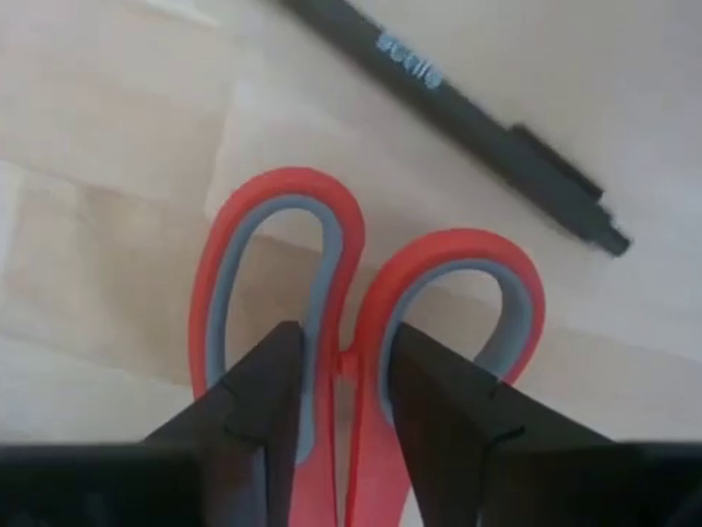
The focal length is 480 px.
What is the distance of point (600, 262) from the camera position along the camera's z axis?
12.9cm

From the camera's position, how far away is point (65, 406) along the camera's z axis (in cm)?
13.2

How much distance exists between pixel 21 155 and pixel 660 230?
0.167m

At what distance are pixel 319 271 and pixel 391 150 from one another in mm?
38

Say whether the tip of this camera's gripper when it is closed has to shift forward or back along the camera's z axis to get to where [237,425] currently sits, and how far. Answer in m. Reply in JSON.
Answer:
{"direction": "back", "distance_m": 0.052}

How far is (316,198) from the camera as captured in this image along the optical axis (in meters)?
0.104

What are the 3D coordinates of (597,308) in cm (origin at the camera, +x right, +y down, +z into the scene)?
(6.4, 1.2, 13.0)

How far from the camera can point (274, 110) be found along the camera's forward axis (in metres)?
0.120

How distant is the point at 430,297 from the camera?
12.3 centimetres

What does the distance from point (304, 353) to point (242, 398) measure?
0.041 meters

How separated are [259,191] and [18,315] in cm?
8.4

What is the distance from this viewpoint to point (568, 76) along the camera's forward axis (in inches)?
4.74

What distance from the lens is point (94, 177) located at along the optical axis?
121mm

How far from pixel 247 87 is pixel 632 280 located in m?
0.111

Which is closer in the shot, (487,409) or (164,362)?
(487,409)

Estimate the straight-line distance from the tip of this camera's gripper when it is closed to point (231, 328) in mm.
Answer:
38

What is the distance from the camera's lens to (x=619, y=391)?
0.440ft

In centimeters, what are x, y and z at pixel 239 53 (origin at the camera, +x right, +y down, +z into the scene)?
(-2.8, -5.3, 11.7)

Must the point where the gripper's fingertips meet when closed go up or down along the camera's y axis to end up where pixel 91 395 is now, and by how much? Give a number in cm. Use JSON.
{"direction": "down", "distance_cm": 2.0}

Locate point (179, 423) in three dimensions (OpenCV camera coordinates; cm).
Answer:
(-2.2, 2.0, 5.9)

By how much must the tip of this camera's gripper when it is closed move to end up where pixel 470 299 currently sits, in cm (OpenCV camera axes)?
(2.9, -0.9, 1.4)

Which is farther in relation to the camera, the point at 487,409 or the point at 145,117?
the point at 145,117

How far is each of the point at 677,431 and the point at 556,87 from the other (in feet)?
0.320

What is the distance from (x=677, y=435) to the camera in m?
0.137
